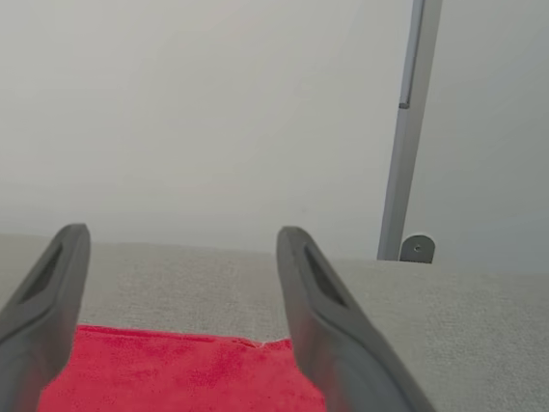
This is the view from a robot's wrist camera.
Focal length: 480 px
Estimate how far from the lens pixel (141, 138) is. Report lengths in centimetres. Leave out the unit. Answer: 58.3
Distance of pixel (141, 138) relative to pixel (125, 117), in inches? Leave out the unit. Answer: 1.3
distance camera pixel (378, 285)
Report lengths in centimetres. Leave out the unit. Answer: 43.4
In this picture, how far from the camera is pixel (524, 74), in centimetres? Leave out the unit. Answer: 58.3
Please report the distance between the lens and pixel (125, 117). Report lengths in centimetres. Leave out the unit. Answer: 56.8
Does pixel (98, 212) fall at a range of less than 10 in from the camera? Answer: no
